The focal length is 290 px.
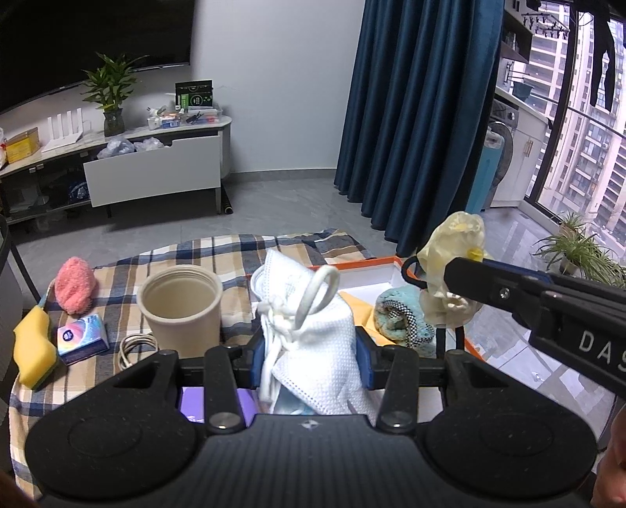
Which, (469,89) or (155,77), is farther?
(155,77)

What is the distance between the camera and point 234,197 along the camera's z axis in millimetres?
1548

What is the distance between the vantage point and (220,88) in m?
1.298

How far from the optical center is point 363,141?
55.95 inches

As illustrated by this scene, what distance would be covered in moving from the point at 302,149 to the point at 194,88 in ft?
2.543

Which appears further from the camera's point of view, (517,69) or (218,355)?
(517,69)

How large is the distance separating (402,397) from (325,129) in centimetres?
183.1

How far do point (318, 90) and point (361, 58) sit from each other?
1.088ft

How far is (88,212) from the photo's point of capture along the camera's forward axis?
50.02 inches

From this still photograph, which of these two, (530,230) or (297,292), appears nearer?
(297,292)

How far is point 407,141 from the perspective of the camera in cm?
113.2

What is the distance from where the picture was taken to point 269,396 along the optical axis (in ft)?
0.361

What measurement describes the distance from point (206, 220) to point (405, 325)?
121.7 centimetres

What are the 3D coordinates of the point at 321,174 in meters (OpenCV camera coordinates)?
(0.062, -0.615, 1.867)

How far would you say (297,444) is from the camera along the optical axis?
0.052 m

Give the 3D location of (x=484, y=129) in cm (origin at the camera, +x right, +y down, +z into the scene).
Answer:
(61.9, -49.0, 82.4)

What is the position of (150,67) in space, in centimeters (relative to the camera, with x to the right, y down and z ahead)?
(-79.0, -97.3, 101.0)

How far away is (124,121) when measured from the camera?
1.124 metres

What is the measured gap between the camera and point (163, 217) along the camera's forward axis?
1.311 meters

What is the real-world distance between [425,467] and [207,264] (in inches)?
18.26

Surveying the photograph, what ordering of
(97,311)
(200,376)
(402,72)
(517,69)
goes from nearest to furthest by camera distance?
1. (200,376)
2. (97,311)
3. (402,72)
4. (517,69)

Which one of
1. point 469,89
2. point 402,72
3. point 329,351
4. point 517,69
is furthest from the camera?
point 517,69

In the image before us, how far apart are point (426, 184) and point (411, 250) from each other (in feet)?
1.020
